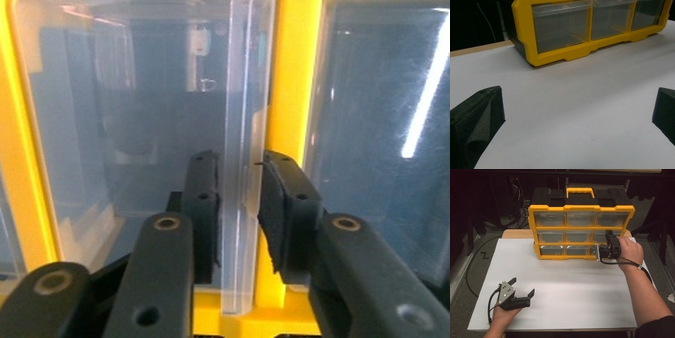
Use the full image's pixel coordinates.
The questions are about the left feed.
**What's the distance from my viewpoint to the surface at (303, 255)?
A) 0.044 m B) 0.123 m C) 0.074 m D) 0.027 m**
C

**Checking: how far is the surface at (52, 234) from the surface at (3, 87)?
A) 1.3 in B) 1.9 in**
B

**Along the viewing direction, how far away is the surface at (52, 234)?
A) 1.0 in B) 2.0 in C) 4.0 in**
C

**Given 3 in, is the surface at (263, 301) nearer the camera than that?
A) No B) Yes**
A

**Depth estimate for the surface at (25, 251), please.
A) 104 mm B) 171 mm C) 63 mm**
A

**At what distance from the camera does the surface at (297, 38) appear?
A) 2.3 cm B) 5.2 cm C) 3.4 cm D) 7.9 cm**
D

